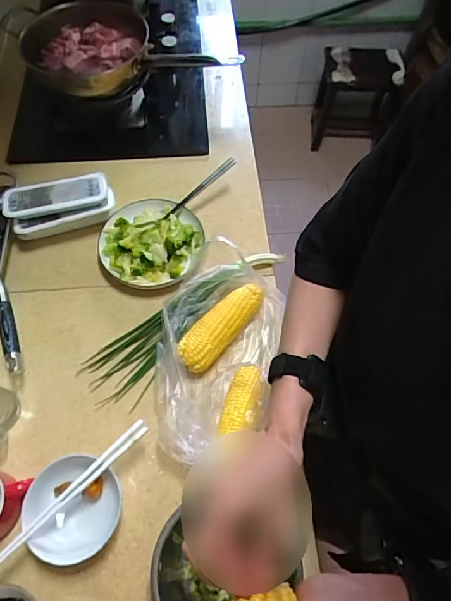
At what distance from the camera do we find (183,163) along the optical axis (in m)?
0.882

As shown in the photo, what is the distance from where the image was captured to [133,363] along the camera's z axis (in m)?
0.688

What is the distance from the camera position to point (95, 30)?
761mm

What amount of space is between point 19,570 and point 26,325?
13.71 inches

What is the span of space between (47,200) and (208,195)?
292 mm

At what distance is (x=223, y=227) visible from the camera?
0.813 metres

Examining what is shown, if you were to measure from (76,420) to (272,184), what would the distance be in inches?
54.41

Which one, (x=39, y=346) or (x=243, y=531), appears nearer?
(x=243, y=531)

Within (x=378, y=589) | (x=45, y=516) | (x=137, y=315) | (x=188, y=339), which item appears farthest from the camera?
(x=137, y=315)

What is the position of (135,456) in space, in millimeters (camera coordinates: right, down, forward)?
(-129, 224, 624)

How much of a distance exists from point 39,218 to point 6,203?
5.9 centimetres

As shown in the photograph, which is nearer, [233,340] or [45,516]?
[45,516]

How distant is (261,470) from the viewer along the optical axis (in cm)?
37.7

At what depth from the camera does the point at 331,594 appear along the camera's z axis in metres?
0.355

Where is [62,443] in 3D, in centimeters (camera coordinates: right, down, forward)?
(-23.9, 21.0, 63.7)

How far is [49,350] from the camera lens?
697 millimetres

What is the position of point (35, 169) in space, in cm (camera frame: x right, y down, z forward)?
(-37.7, -26.0, 85.5)

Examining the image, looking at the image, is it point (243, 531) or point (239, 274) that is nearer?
point (243, 531)

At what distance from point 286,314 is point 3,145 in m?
0.928

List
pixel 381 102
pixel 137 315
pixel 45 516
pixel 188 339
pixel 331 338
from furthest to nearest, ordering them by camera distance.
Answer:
pixel 381 102, pixel 137 315, pixel 188 339, pixel 45 516, pixel 331 338

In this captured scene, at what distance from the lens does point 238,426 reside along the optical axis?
0.589 m

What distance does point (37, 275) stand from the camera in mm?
752

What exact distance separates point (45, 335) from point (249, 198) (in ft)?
1.497
